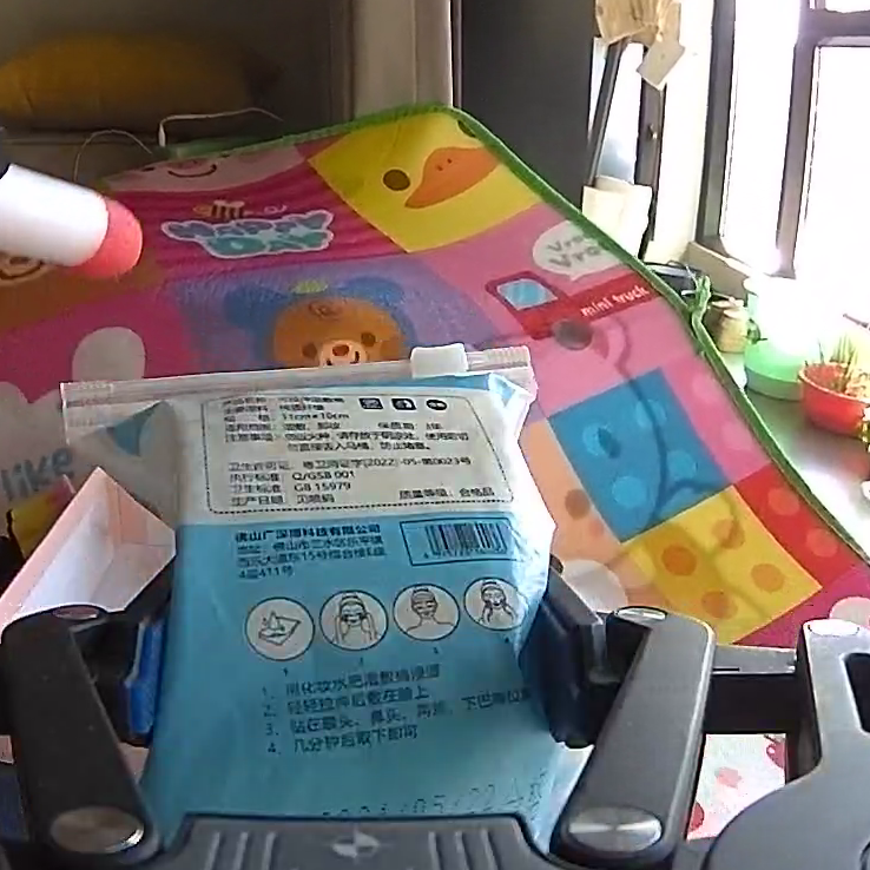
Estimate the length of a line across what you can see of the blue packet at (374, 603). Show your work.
Real span ≈ 5.2 cm
Edge pixels: (166, 624), (546, 587)
Span in the image = √((546 − 166)² + (624 − 587)²) = 382 px
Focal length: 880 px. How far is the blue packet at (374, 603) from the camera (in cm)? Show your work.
Depth = focal length × real span / span in the image = 880 × 5.2 / 382 = 12.0 cm
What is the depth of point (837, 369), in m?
2.344
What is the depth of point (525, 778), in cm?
10.5
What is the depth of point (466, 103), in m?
1.096
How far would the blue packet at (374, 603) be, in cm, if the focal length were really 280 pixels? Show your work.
Depth = focal length × real span / span in the image = 280 × 5.2 / 382 = 3.8 cm
